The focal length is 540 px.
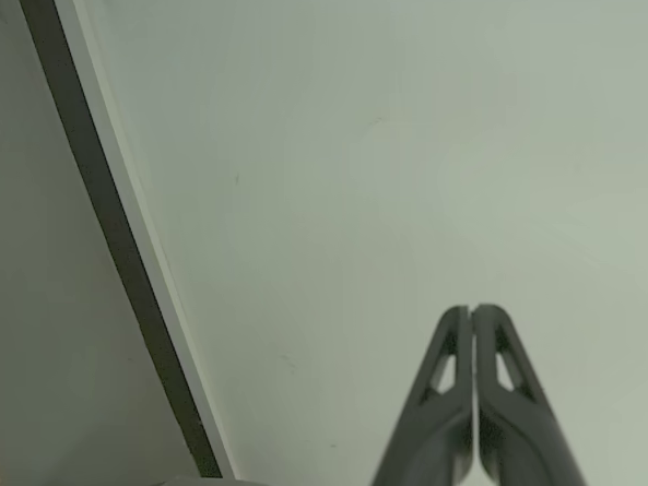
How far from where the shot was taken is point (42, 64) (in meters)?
0.703

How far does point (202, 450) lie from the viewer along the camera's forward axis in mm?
987

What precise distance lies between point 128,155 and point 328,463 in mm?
585

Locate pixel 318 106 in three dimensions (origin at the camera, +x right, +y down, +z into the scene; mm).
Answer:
(-3, -156, 642)

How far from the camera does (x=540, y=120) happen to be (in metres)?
0.576

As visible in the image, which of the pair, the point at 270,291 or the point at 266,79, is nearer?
the point at 266,79

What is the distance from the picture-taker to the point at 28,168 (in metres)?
0.689

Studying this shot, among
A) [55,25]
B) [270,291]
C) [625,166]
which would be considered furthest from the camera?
[270,291]

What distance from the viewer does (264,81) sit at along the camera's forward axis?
645 millimetres

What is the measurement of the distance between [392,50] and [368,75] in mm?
39

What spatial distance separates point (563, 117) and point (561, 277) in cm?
21.5

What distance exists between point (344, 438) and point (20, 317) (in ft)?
1.616

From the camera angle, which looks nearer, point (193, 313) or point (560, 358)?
point (560, 358)

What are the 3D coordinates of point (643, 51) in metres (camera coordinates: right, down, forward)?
(0.332, -0.207, 0.513)

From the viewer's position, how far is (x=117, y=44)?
26.45 inches

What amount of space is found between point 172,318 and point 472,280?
0.439 meters

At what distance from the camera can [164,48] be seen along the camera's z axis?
25.97 inches

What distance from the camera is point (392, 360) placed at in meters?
0.796

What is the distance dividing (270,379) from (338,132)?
0.422 m

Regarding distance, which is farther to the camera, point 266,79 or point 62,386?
point 62,386

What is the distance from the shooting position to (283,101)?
0.649m

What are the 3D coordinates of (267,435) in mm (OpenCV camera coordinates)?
(-94, 329, 939)

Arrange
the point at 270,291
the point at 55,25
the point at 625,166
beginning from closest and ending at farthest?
the point at 625,166, the point at 55,25, the point at 270,291
